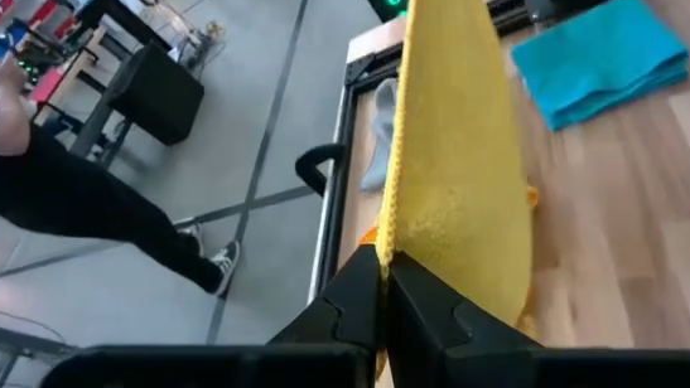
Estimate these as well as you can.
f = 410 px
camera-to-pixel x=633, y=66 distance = 1.5 ft.
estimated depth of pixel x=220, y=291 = 6.9 ft.
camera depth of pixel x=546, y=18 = 1.9 ft.
